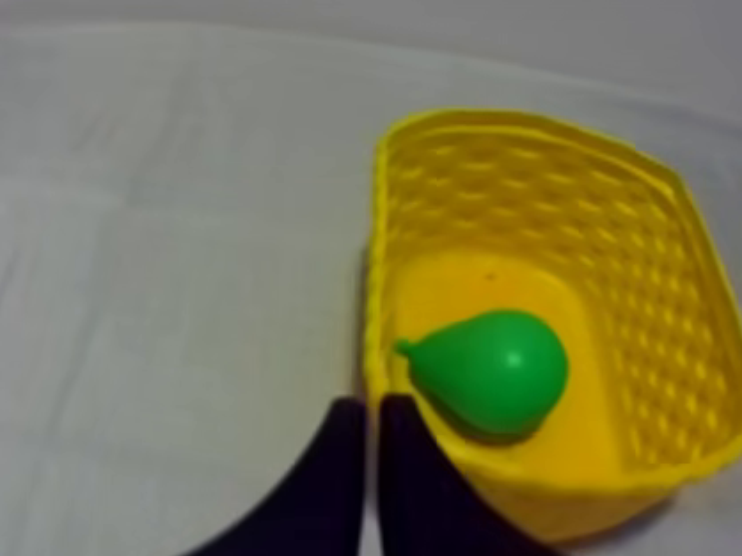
closer one (the pear at (489, 363), the yellow basket at (535, 221))	pear
required jaw opening for the pear at (489, 363) (mm)	70
